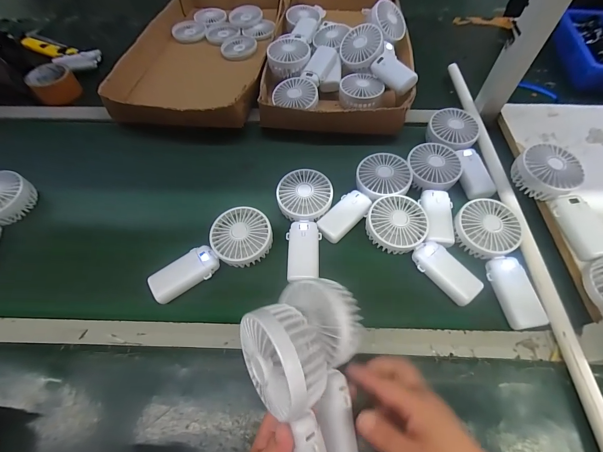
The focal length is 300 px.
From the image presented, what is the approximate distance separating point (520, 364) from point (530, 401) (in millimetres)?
38

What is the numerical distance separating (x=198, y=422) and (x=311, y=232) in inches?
10.68

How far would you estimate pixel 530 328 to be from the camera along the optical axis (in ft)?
1.232

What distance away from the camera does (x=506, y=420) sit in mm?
330

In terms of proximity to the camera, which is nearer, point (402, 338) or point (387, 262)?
point (402, 338)

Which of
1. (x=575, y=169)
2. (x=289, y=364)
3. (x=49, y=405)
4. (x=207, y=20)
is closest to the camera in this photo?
(x=289, y=364)

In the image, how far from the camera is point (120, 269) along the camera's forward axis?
2.754ft

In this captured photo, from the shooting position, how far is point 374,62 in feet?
1.929

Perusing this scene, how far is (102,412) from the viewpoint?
0.336m

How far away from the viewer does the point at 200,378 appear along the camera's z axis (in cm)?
35.6

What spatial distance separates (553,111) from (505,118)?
0.303 feet

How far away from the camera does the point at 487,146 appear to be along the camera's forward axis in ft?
1.719

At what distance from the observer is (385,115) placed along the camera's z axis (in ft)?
1.774

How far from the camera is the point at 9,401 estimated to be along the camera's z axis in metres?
0.343

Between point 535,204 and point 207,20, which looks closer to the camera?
point 535,204

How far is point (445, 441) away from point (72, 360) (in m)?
0.408

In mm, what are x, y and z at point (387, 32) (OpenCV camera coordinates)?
(179, -406, 624)

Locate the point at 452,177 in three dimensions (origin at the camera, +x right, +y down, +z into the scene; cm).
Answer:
(24.5, -7.9, 48.3)

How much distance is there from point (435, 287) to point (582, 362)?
171 millimetres

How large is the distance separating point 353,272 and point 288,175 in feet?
0.604

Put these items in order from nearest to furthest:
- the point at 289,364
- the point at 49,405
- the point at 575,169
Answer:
the point at 289,364 → the point at 49,405 → the point at 575,169

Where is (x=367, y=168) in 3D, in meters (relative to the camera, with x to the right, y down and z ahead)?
(0.109, -0.094, 0.490)

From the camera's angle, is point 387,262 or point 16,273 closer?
point 387,262
